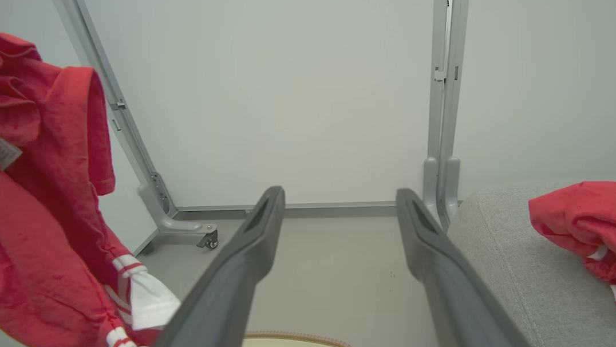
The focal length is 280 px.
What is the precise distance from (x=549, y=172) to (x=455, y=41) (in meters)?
0.487

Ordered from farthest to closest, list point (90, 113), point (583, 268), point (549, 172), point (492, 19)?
point (549, 172) > point (492, 19) > point (583, 268) > point (90, 113)

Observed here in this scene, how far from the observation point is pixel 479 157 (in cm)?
80.0

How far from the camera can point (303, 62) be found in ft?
2.559

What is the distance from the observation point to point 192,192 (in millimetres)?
1085

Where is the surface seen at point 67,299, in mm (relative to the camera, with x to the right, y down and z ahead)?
(-167, 87, 200)

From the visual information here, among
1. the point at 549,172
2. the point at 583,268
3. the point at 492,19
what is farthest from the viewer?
the point at 549,172

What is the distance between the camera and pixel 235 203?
3.516ft

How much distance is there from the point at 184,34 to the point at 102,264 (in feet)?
2.494

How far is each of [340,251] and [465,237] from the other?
0.475m

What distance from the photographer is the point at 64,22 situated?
2.447 feet

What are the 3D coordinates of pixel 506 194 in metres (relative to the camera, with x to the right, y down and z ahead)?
(0.344, 0.036, 0.458)

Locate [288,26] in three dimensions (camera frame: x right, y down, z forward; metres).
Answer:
(-0.050, -0.392, 0.743)

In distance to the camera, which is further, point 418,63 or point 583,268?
point 418,63

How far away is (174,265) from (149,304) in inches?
32.52

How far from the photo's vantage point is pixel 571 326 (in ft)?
0.841

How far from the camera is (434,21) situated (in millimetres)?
669

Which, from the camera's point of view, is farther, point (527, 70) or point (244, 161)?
point (244, 161)

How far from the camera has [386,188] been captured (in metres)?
0.917

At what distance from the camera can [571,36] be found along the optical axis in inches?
23.98

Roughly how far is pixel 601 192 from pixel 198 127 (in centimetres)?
96.5

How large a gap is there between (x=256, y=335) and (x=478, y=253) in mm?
412

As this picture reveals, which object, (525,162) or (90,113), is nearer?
(90,113)
